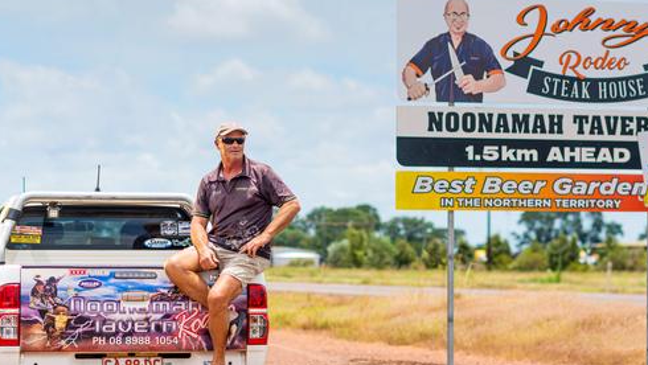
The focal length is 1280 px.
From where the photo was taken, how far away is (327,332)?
2839cm

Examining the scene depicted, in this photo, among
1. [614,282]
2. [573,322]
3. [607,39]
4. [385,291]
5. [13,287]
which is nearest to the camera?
[13,287]

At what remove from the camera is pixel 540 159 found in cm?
1478

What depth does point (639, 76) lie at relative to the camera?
15175mm

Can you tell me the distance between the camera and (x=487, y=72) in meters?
14.6

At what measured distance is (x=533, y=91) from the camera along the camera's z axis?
1478 cm

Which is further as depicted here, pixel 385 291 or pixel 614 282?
pixel 614 282

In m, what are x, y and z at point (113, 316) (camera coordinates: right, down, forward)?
(-1.35, 0.86, 8.20)

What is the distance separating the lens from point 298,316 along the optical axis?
3096cm

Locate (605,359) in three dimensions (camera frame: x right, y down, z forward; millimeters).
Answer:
(4594, 2886, 20859)

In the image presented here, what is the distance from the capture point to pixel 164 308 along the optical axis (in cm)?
833

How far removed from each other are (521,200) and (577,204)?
2.27ft

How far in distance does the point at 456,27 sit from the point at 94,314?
741cm

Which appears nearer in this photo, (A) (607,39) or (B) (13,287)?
(B) (13,287)

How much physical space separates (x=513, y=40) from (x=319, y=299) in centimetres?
2458

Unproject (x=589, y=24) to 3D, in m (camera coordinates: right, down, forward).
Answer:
(3.11, -1.85, 14.97)

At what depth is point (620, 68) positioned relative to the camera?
15.1 m

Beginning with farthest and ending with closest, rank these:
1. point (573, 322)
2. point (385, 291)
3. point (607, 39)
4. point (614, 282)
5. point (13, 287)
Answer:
point (614, 282) > point (385, 291) > point (573, 322) > point (607, 39) > point (13, 287)

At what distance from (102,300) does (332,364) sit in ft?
41.1

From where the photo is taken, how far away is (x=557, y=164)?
14.8 meters

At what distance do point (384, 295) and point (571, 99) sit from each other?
2370 centimetres

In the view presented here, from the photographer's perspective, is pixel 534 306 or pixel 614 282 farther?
pixel 614 282

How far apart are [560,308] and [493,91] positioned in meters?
11.7
